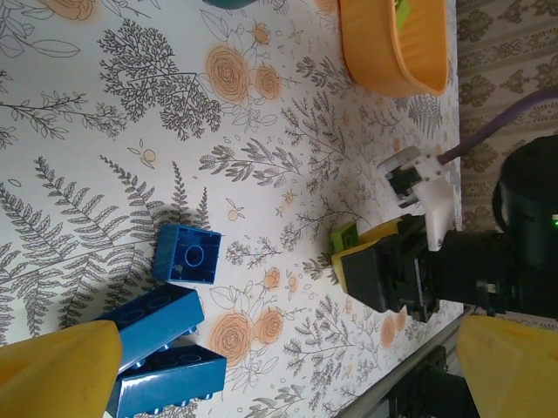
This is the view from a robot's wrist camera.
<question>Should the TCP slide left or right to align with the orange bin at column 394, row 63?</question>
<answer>Right.</answer>
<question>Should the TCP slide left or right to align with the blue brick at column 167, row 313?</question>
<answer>Left.</answer>
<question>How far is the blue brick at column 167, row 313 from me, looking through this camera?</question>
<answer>About 0.175 metres.</answer>
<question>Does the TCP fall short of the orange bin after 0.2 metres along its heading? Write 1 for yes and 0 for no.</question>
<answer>1</answer>
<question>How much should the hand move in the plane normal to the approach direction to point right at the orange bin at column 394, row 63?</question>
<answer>0.106 metres to the right, 0.057 metres up.</answer>
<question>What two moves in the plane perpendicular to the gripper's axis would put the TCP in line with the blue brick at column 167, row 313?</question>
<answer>0.061 metres to the left, 0.053 metres down.</answer>
